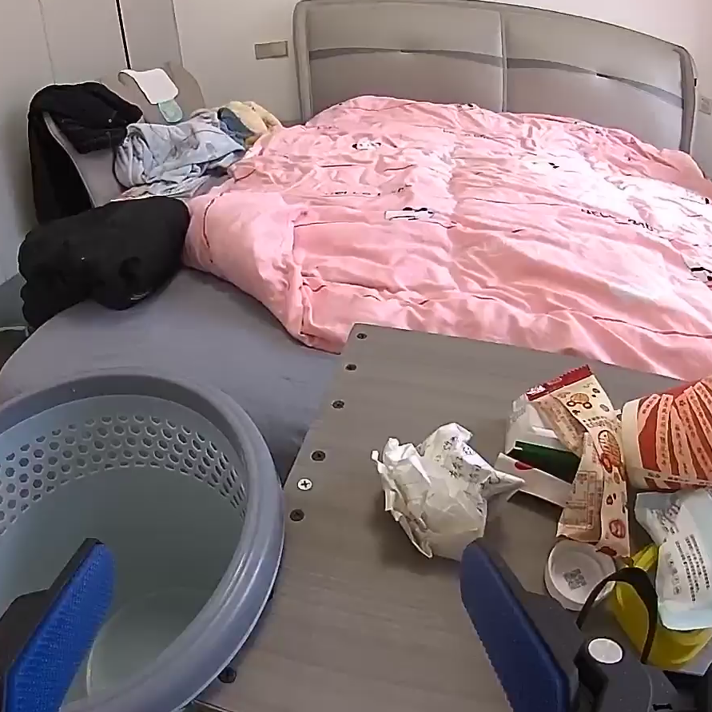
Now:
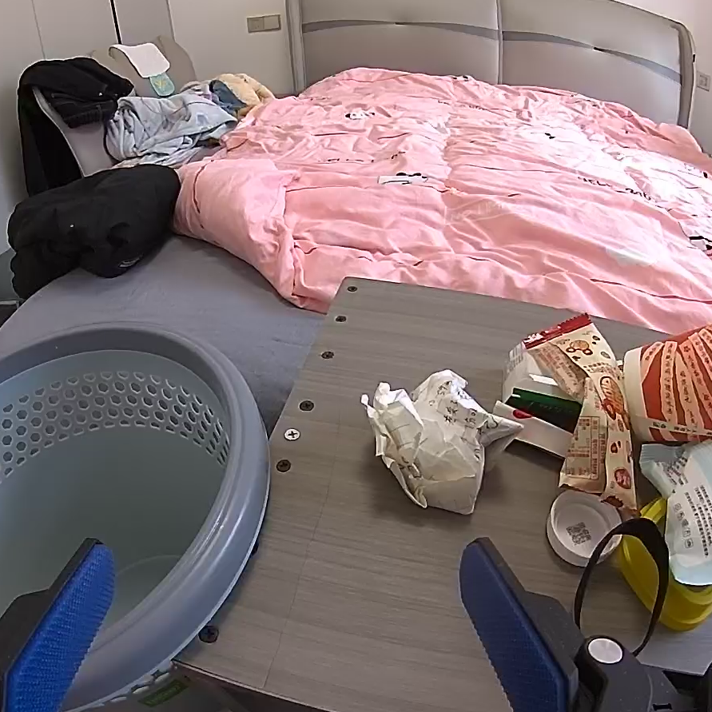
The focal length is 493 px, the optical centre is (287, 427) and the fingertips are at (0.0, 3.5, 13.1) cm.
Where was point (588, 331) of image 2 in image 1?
[588, 383]
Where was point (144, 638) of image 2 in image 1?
[170, 680]
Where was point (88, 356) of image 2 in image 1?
[104, 399]
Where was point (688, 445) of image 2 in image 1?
[681, 493]
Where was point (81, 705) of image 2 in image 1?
out of view
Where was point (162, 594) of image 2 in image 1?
[189, 639]
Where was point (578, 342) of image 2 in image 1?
[579, 395]
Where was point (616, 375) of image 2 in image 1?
[614, 427]
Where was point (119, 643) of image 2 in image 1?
[147, 685]
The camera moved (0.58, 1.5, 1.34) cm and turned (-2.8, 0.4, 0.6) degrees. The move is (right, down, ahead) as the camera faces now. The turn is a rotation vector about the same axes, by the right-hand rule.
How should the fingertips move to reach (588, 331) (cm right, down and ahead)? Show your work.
Match in image 1: (588, 383)
Lens distortion: too large to triangulate
Estimated depth ~ 24.3 cm
Right of the camera ~ 17.4 cm
Down from the camera ~ -5.6 cm
From the fingertips = (right, down, depth) - fingertips = (17.4, -5.6, 24.3) - (0.0, 3.5, 13.1) = (17.4, -9.1, 11.2) cm
Is that point where the fingertips would close? no
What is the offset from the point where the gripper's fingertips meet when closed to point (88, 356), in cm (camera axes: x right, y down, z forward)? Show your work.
Match in image 1: (104, 399)
Lens distortion: too large to triangulate
Estimated depth ~ 33.5 cm
Right of the camera ~ -14.5 cm
Down from the camera ~ -5.2 cm
From the fingertips = (right, down, depth) - fingertips = (-14.5, -5.2, 33.5) - (0.0, 3.5, 13.1) = (-14.5, -8.7, 20.4) cm
Is that point where the fingertips would close? no
